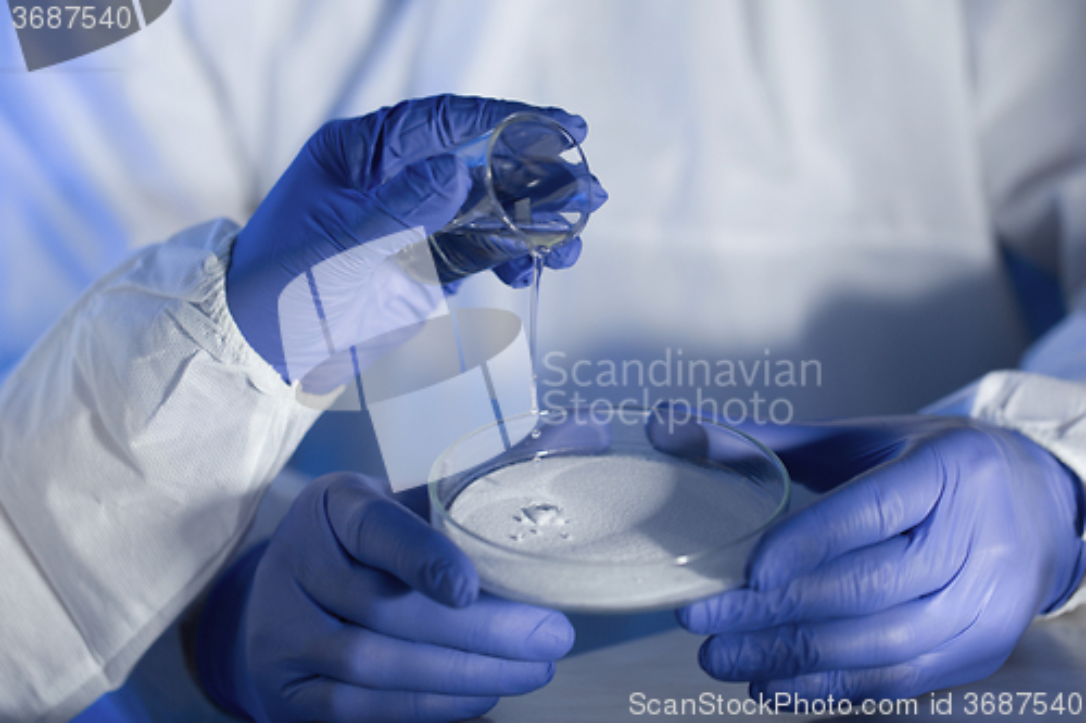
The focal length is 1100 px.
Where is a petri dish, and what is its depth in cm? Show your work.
Pixel: (609, 506)
Endpoints: (431, 511), (787, 506)
Size in pixels = √((787 − 431)² + (511 − 506)²) = 356 px
Actual size ≈ 11.9 cm
Distance = focal length × actual size / size in pixels = 1100 × 11.9 / 356 = 36.8 cm
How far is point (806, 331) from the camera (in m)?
0.554
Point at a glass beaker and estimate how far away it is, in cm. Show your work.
Pixel: (515, 196)
Endpoints: (439, 278), (572, 137)
Size in pixels = √((572 − 439)² + (278 − 137)²) = 194 px
Actual size ≈ 6.9 cm
Distance = focal length × actual size / size in pixels = 1100 × 6.9 / 194 = 39.1 cm
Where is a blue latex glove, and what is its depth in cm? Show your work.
Pixel: (365, 622)
Endpoints: (209, 604), (570, 639)
Size in pixels = √((570 − 209)² + (639 − 604)²) = 363 px
Actual size ≈ 12.6 cm
Distance = focal length × actual size / size in pixels = 1100 × 12.6 / 363 = 38.2 cm
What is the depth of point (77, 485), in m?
0.426
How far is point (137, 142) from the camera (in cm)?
51.3
